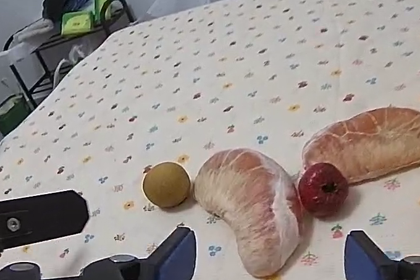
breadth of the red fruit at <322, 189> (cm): 2.5
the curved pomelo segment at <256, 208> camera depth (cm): 22.2
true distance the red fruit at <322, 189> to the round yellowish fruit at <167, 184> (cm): 9.3
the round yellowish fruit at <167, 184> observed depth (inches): 10.2
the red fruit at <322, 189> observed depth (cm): 21.8
